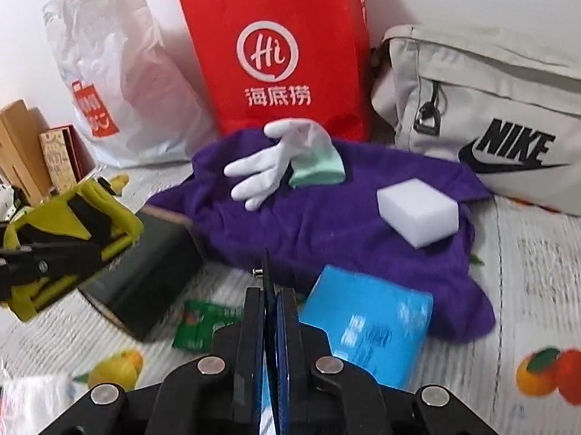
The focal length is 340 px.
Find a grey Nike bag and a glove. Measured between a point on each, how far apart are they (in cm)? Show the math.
Grey Nike bag: pixel (537, 118), depth ≈ 27.4 cm
Glove: pixel (307, 148), depth ≈ 41.3 cm
Gap in the image plane ≈ 24.5 cm
Depth gap = 41.3 - 27.4 = 13.9 cm
Straight-line distance = sqrt(gap in the image plane^2 + depth gap^2) = sqrt(24.5^2 + 13.9^2) = 28.2 cm
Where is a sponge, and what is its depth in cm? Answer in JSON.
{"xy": [423, 215], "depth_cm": 27.7}
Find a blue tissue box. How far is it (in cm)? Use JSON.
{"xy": [374, 322], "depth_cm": 20.7}
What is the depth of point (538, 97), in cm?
27.0
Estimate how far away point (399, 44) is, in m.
0.340
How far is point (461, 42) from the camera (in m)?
0.291
